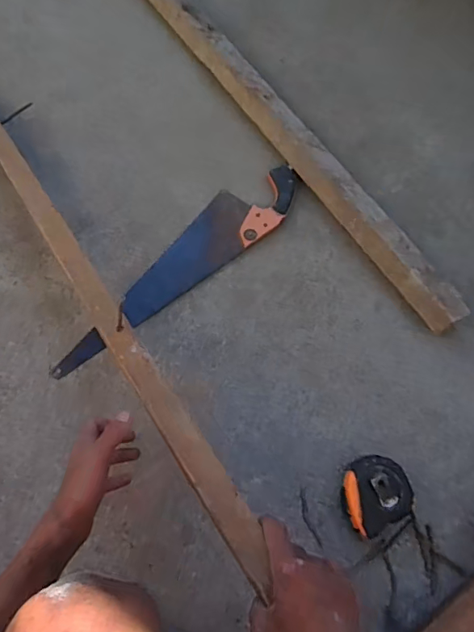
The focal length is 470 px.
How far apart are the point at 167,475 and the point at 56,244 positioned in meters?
0.341

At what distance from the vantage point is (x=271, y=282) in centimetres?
74.2

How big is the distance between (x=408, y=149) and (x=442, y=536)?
629 mm

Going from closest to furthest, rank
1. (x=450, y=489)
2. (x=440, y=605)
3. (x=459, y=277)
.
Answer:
(x=440, y=605) → (x=450, y=489) → (x=459, y=277)

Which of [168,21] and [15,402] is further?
[168,21]

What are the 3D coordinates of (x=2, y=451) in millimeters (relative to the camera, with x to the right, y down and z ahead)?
(-312, 180, 605)

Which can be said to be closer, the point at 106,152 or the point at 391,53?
the point at 106,152

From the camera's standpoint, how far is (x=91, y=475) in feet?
1.419

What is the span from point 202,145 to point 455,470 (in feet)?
2.073

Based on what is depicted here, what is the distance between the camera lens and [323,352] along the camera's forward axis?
0.706 metres

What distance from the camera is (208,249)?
0.743m

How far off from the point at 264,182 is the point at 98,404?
460mm

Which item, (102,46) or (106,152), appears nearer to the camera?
(106,152)

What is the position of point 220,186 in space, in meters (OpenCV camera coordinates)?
(-0.030, -0.224, 0.804)

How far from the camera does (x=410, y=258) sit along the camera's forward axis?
0.721 metres

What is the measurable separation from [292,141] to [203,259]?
25.9 cm

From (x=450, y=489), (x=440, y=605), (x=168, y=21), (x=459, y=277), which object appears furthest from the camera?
(x=168, y=21)

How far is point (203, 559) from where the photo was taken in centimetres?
59.4

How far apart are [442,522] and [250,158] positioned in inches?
24.07

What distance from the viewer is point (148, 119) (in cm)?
84.0

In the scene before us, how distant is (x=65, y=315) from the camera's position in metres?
0.680

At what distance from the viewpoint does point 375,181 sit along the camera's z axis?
0.841 m

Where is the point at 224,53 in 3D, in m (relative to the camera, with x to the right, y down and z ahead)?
(-0.024, -0.486, 0.852)
